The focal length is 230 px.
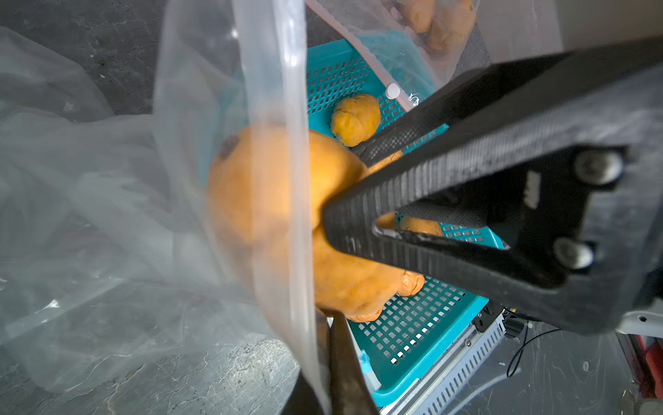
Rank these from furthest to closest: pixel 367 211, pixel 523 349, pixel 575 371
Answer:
pixel 575 371 > pixel 523 349 > pixel 367 211

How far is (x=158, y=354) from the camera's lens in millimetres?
260

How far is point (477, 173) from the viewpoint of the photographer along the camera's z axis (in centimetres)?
6.0

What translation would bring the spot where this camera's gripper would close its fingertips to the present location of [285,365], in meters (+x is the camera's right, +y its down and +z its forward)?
(-0.060, 0.155, 0.209)

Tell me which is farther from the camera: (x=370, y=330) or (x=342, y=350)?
(x=370, y=330)

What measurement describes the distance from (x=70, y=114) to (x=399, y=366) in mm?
451

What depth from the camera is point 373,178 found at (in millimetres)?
71

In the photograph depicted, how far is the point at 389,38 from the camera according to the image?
292 mm

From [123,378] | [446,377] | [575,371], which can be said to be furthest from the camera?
[575,371]

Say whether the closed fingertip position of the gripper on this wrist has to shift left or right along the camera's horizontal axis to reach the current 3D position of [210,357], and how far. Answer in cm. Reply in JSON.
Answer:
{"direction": "left", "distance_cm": 14.4}

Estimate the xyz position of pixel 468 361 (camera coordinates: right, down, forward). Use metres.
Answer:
(0.244, 0.272, 0.412)

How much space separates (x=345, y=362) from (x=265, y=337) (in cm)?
27.5

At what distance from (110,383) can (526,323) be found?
2.212 ft

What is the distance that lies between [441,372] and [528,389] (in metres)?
0.23

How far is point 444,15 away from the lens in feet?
1.36

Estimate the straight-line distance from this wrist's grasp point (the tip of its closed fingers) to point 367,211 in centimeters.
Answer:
5.4

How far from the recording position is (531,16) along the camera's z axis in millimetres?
513

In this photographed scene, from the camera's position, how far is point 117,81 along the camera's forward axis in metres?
0.28

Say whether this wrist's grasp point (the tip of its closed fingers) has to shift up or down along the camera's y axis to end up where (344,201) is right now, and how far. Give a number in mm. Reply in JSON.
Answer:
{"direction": "up", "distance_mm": 50}

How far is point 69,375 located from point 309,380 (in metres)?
0.33

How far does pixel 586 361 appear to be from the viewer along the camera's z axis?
52.8 cm

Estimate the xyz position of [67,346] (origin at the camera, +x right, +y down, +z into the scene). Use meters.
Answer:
(-0.268, 0.141, 0.235)

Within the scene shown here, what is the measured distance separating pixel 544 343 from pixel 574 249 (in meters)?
0.64

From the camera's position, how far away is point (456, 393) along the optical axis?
394mm

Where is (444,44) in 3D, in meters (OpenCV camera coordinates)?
(0.207, -0.261, 0.421)

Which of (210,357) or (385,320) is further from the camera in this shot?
(385,320)
